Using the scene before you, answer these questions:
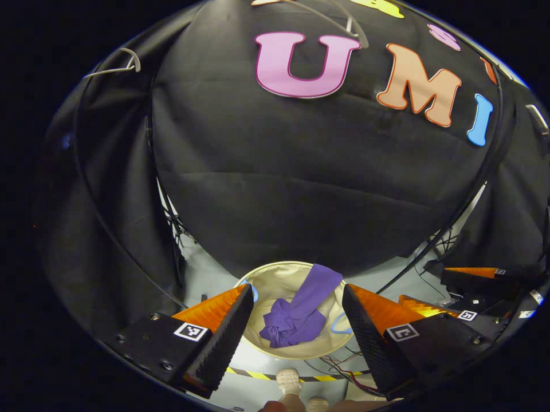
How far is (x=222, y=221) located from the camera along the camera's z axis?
653 mm

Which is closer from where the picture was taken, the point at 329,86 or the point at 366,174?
the point at 329,86

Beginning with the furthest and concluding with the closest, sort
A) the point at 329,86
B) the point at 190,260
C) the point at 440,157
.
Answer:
the point at 190,260 → the point at 440,157 → the point at 329,86

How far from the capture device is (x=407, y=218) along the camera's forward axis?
2.035ft

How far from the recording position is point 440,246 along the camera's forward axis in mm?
898

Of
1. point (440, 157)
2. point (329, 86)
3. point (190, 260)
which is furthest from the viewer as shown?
point (190, 260)

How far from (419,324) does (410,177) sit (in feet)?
2.092

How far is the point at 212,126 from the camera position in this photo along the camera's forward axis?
46.3cm

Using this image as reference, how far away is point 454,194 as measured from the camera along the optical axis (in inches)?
19.51

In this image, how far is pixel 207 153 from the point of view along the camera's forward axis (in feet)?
1.672

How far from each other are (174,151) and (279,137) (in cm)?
34.3

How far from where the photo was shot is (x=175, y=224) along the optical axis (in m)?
0.703

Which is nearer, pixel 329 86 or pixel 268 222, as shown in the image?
pixel 329 86

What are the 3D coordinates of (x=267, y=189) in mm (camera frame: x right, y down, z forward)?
(-23, -57, 567)

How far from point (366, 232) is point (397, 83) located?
635 millimetres

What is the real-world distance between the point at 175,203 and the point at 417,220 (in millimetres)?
989

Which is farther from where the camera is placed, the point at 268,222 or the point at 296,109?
the point at 268,222

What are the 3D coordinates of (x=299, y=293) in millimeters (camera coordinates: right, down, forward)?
(71, 325, 534)

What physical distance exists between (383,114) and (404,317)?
21.62 inches

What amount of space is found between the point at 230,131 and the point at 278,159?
16.9 centimetres

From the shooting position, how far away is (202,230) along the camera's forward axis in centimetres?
68.5

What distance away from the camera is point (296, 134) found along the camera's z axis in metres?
0.465

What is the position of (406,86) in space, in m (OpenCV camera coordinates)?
(0.355, -0.399, 0.310)
